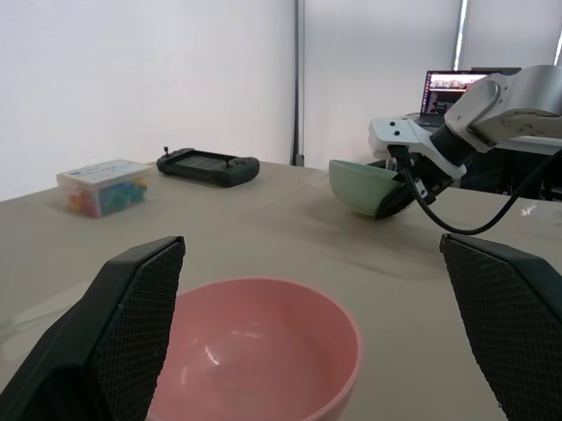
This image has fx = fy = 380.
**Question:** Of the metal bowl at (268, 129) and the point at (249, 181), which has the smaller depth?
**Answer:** not in the image

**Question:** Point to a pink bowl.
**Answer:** (249, 353)

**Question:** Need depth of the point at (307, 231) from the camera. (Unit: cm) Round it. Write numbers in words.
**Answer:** fifty centimetres

